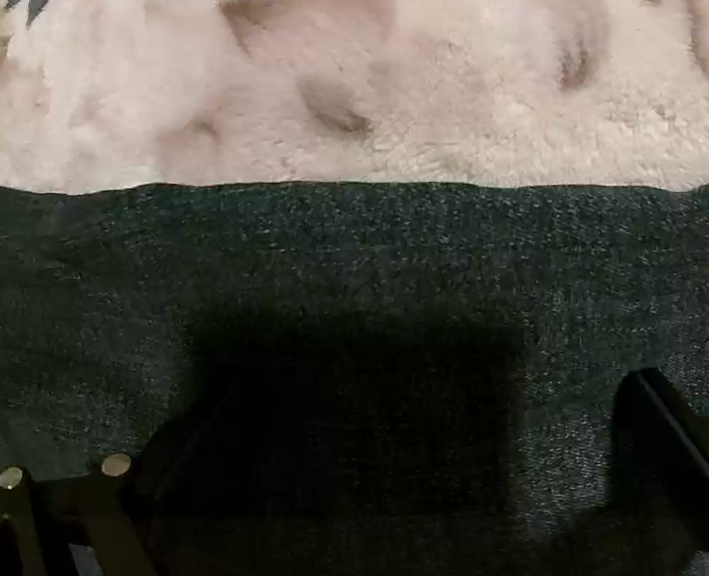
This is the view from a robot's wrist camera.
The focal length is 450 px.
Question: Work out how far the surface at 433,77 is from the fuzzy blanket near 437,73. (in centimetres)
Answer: I get 0.2 centimetres.

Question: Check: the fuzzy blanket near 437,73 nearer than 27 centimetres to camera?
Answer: Yep

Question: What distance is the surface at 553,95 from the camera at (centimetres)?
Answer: 12.1 centimetres.

